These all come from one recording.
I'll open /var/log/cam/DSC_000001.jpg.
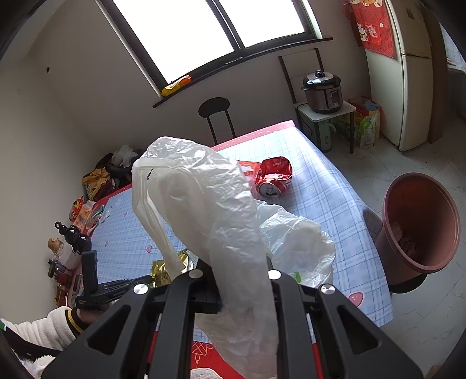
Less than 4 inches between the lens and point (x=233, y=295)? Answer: yes
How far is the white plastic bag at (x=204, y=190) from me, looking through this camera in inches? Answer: approximately 3.2 inches
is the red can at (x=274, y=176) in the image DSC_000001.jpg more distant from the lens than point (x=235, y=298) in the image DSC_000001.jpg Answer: yes
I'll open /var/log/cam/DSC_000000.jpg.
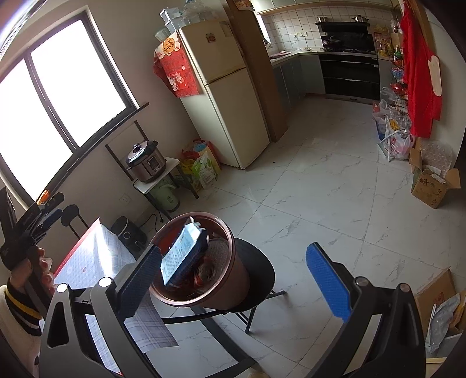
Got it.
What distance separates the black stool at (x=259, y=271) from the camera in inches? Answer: approximately 22.5 inches
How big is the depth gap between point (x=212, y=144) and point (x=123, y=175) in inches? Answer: approximately 10.2 inches
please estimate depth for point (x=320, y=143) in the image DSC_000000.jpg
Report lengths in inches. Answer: approximately 62.7 inches
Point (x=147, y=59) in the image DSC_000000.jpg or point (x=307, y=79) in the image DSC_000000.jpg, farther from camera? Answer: point (x=307, y=79) in the image DSC_000000.jpg
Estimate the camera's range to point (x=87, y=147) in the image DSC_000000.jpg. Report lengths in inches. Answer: approximately 45.6 inches
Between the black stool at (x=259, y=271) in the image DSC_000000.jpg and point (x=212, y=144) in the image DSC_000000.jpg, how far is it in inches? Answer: approximately 53.2 inches
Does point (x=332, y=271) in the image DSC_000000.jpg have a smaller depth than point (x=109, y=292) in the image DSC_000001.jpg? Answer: yes
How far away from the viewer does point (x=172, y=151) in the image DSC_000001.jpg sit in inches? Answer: approximately 4.0 inches
